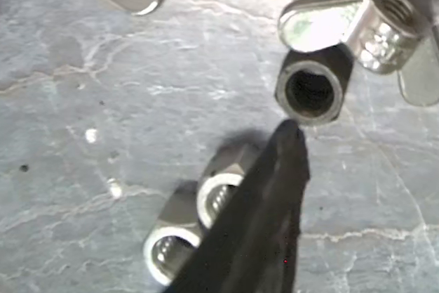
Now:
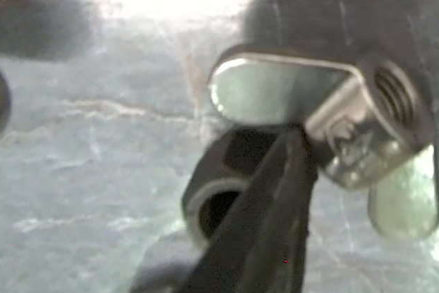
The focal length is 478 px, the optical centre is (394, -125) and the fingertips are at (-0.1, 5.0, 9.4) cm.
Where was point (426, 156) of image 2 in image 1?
[427, 47]
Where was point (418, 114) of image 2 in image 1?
[422, 18]
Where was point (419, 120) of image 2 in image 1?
[419, 22]
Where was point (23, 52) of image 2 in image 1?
out of view
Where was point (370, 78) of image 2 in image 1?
[379, 3]
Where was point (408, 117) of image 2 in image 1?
[410, 20]
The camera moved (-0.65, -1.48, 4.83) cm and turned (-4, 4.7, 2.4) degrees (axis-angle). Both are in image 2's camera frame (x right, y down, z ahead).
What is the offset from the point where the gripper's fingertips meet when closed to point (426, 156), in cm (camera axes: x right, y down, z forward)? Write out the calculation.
In image 1: (427, 47)
Lens distortion: small
Corrected for the turn = (427, 47) rotated by (4, -4.7, -2.4) degrees = (394, 9)
Disparity in y = 9 − 156 = -147 px
Pixels from centre = 9 − (-125) = 134 px
Depth = (focal length × move down − pixels from centre × move ahead) / disparity = (478 × (-1.48) − 134 × 4.83) / (-147) = (-707.44 − 647.22) / (-147) = -1354.66 / (-147) = 9.2 cm
Right of the camera ≈ 0.6 cm
Down from the camera ≈ 5.1 cm
From the fingertips = (right, down, depth) − fingertips = (0.6, 5.1, 9.2) − (-0.1, 5.0, 9.4) = (0.7, 0.1, -0.2) cm
Between the fingers? yes
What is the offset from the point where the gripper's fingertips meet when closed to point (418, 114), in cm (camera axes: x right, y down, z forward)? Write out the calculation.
In image 1: (422, 18)
Lens distortion: small
Corrected for the turn = (422, 18) rotated by (4, -4.7, -2.4) degrees = (388, -18)
Disparity in y = -18 − 114 = -132 px
Pixels from centre = -18 − (-125) = 107 px
Depth = (focal length × move down − pixels from centre × move ahead) / disparity = (478 × (-1.48) − 107 × 4.83) / (-132) = (-707.44 − 516.81) / (-132) = -1224.25 / (-132) = 9.3 cm
Right of the camera ≈ 0.5 cm
Down from the camera ≈ 4.3 cm
From the fingertips = (right, down, depth) − fingertips = (0.5, 4.3, 9.3) − (-0.1, 5.0, 9.4) = (0.6, -0.7, -0.1) cm
Between the fingers? yes
